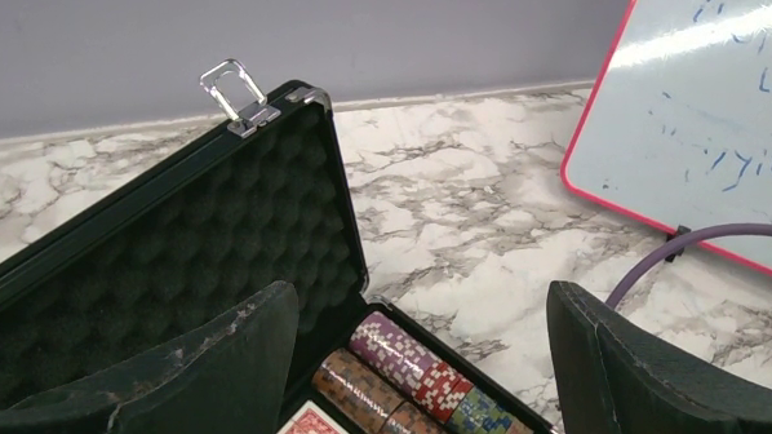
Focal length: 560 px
Question: Please estimate how far the briefcase lies ahead of the gripper tips along its pointing axis. Answer in mm.
Answer: 141 mm

Question: In order to align with the briefcase, should the arm translate left or right?
Answer: Left

